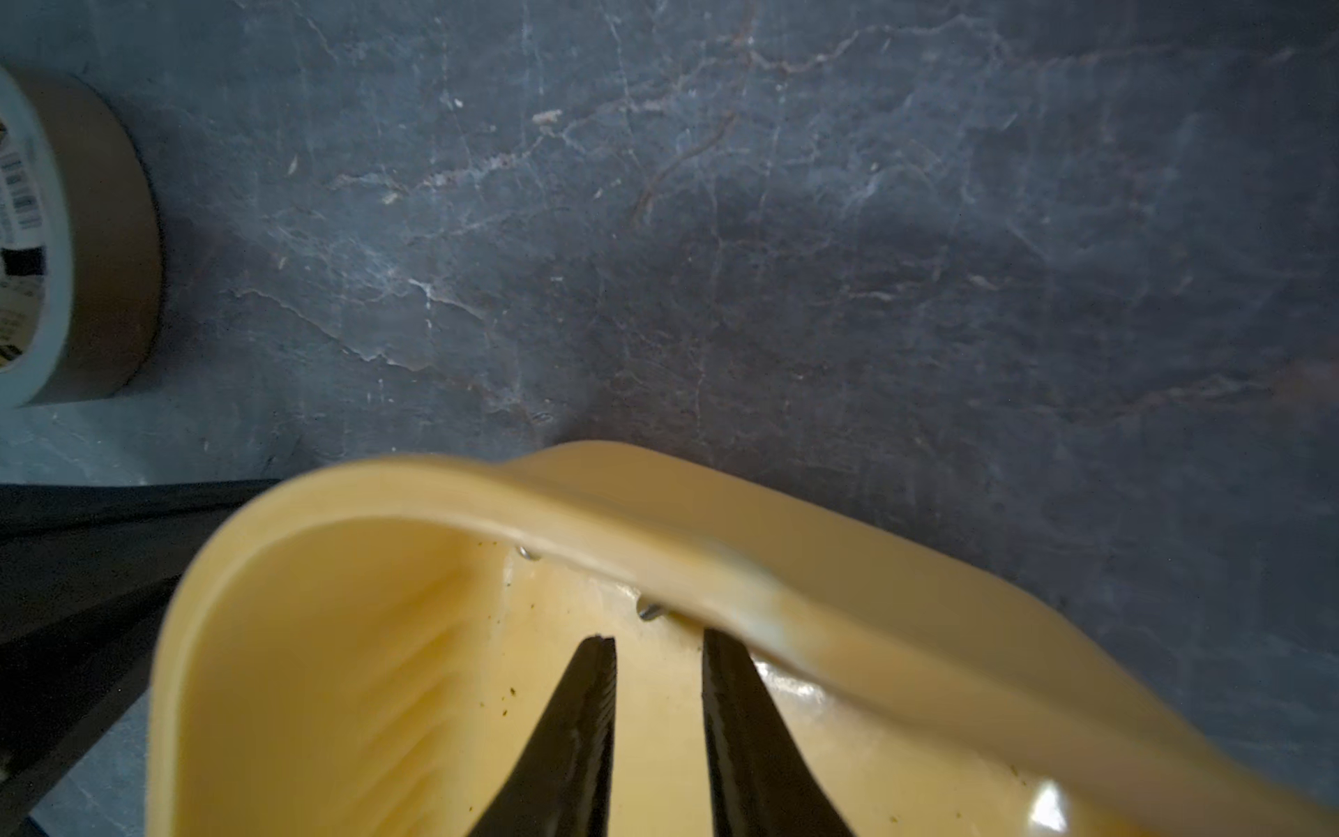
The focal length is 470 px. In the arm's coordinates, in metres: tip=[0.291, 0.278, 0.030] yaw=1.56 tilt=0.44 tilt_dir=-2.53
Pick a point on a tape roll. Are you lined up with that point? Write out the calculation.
Tape roll: pixel (109, 224)
Spot straight below the gripper: (686, 614)
Offset right in the image ≈ -0.177 m
Offset up in the image ≈ 0.094 m
Image right, in the arm's axes = (cos(yaw), sin(yaw)) = (cos(1.56), sin(1.56)) = (0.011, 1.000)
Image up, in the arm's axes = (-sin(yaw), cos(yaw)) = (-1.000, 0.011)
Move = offset right × image right + offset up × image up = -0.177 × (0.011, 1.000) + 0.094 × (-1.000, 0.011) = (-0.096, -0.176) m
Goal = tip + move = (0.291, 0.278) + (-0.096, -0.176) = (0.195, 0.102) m
Length of the move = √((-0.096)² + (-0.176)²) = 0.200 m
Lined up (within 0.02 m)? 0.200 ≥ 0.02, so no
